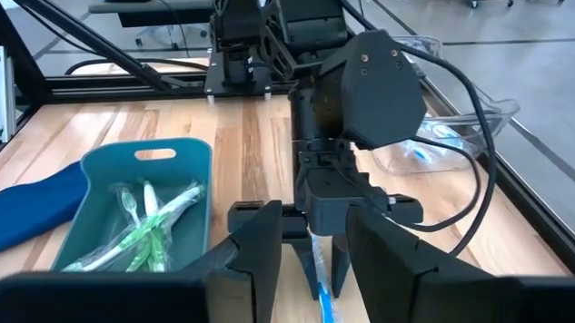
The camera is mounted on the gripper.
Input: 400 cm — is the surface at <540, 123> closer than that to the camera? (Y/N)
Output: Y.
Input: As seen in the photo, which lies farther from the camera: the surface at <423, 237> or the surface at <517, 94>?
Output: The surface at <517, 94>.
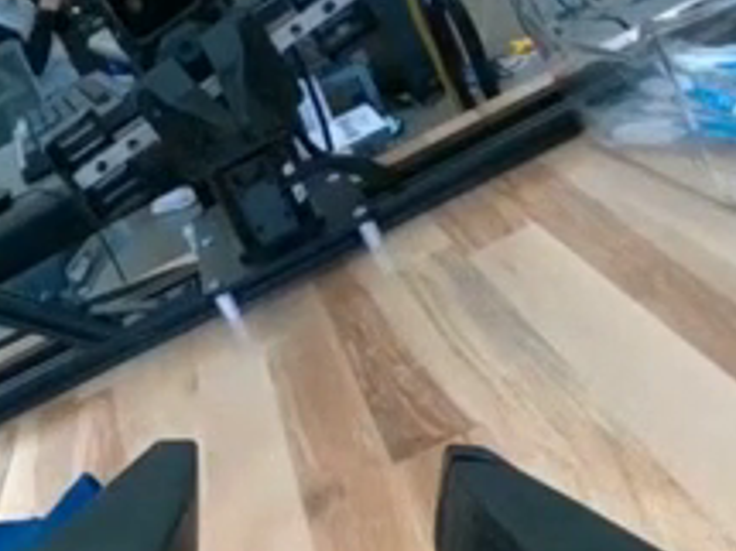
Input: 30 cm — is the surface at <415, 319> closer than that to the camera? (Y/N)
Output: N.
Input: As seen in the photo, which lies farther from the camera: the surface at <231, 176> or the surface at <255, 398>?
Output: The surface at <231, 176>.
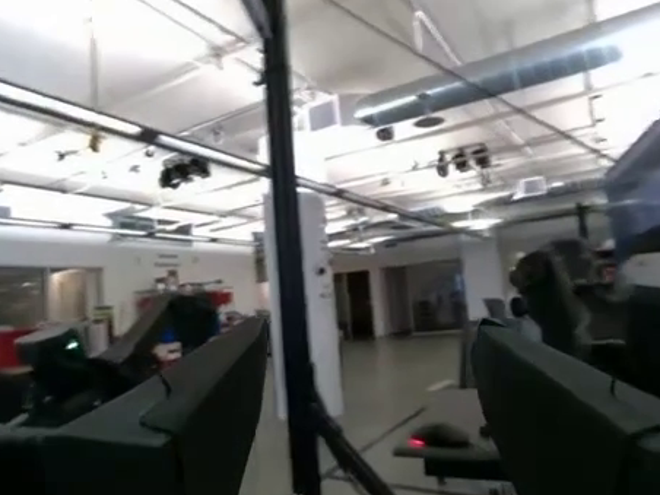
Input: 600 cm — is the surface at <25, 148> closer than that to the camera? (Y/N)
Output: Y.
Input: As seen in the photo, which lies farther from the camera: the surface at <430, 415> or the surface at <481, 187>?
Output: The surface at <481, 187>.
